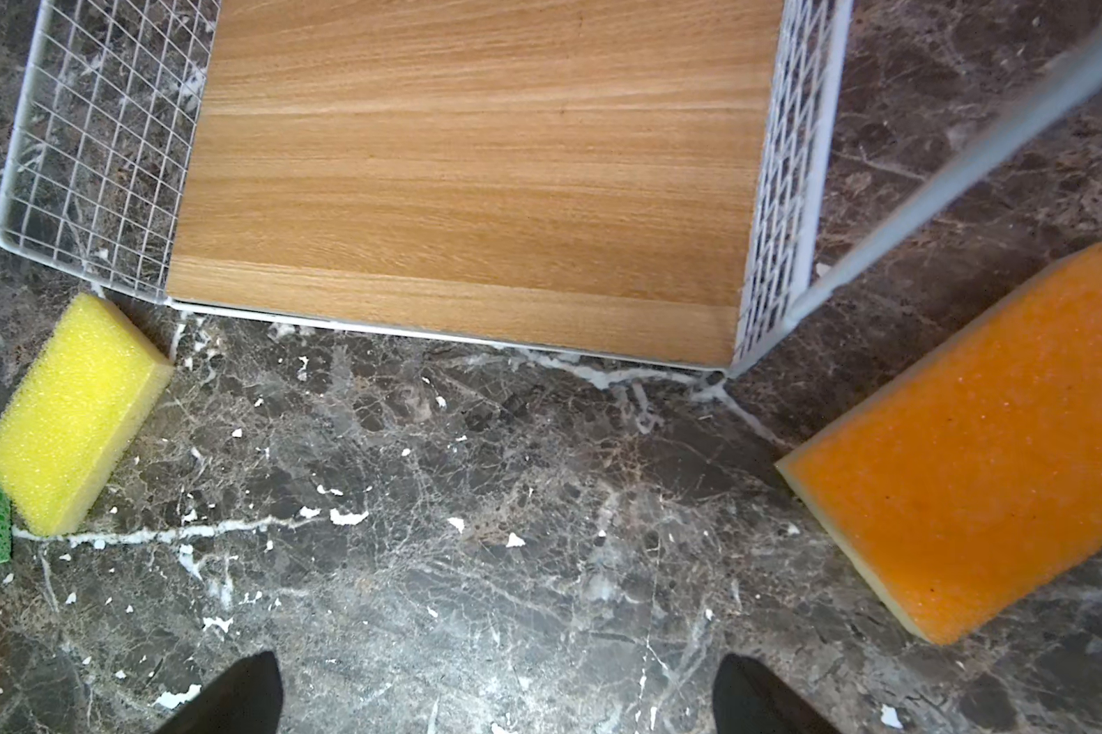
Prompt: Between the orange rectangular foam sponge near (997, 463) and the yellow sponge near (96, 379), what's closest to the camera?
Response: orange rectangular foam sponge

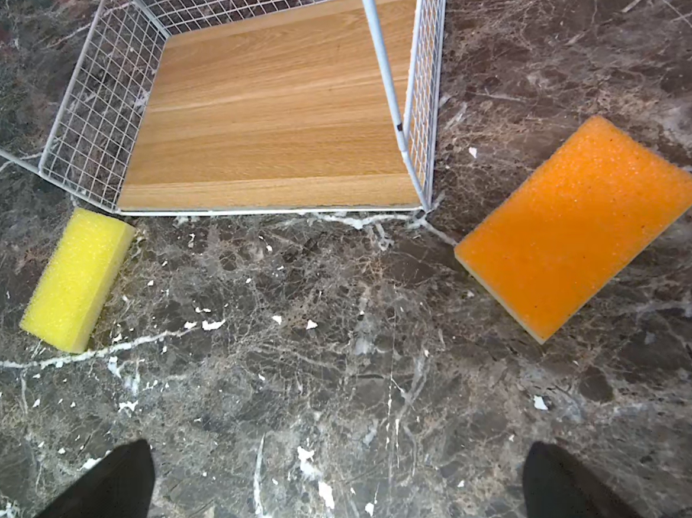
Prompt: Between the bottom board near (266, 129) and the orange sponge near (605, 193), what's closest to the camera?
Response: orange sponge

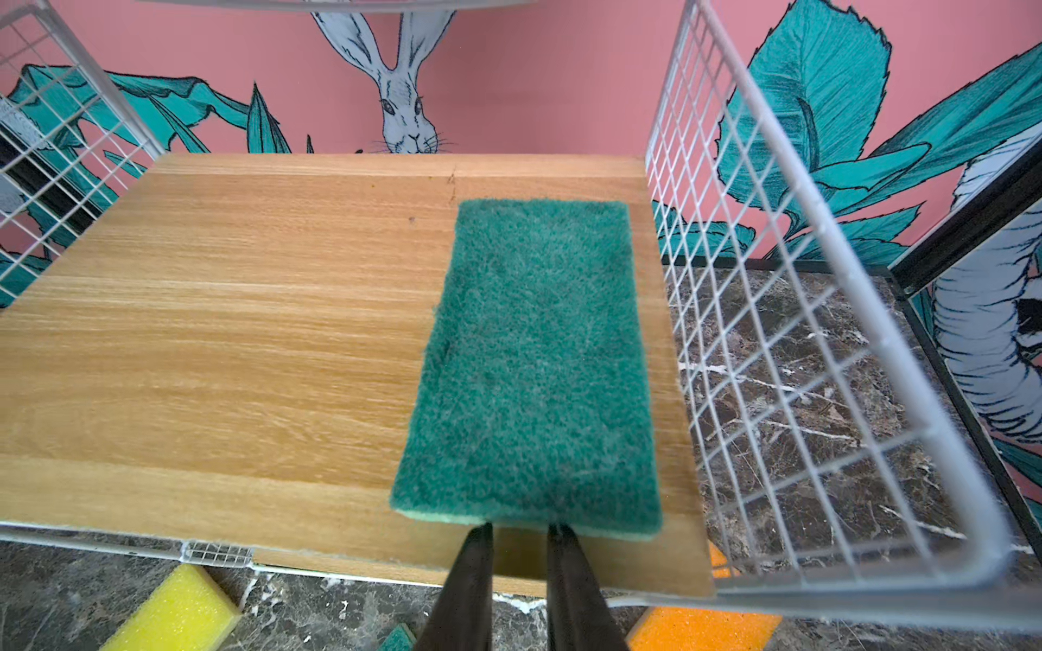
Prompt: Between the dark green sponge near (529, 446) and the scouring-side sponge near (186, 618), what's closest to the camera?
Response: dark green sponge

